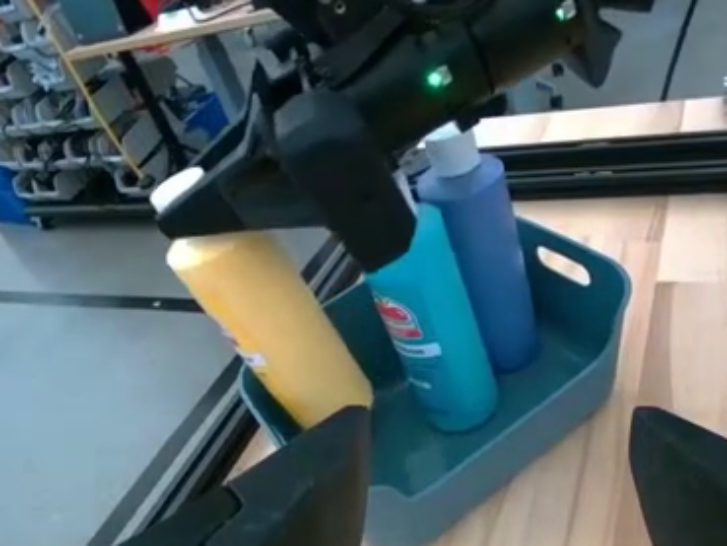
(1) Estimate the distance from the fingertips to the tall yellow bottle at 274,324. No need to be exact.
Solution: 23 centimeters
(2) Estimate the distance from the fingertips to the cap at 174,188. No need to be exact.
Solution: 24 centimeters
